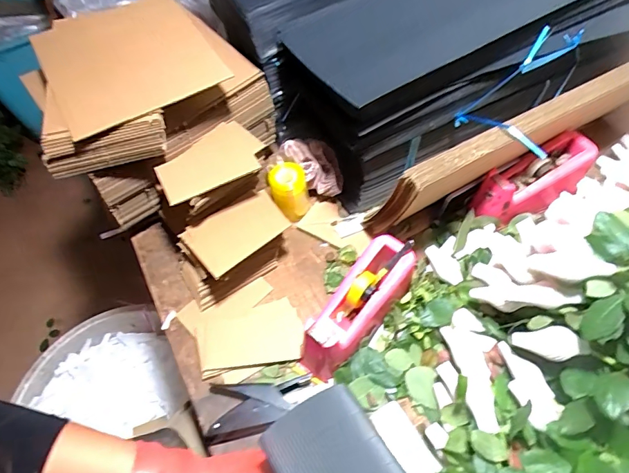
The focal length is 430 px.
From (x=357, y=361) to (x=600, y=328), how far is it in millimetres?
297

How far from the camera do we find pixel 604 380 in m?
0.479

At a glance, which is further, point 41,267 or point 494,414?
point 41,267

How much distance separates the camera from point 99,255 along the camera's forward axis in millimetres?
1948

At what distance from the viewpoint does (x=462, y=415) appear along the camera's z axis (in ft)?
1.735

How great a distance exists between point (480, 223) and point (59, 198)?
192.0 cm

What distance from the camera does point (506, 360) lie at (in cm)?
56.4

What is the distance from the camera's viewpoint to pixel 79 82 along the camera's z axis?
2.850 ft

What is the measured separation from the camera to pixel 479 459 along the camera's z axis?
48.2 cm

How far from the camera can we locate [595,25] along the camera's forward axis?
668 mm

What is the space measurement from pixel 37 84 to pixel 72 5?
425mm

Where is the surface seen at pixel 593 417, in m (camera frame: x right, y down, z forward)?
(0.309, 0.200, 0.474)

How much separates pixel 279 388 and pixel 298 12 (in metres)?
0.569

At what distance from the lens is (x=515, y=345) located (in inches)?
21.30

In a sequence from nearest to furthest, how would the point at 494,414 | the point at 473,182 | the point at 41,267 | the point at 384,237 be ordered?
the point at 494,414 < the point at 384,237 < the point at 473,182 < the point at 41,267

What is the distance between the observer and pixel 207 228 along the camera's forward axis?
26.88 inches

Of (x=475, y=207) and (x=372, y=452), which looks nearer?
(x=372, y=452)

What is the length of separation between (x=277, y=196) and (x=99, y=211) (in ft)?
5.092

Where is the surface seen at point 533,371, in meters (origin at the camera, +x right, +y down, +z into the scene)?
(0.277, 0.171, 0.539)

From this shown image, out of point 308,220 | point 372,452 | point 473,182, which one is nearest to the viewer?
point 372,452

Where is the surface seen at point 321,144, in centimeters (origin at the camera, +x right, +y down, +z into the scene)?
(1.3, -16.4, 75.7)

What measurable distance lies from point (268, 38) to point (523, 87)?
424 mm
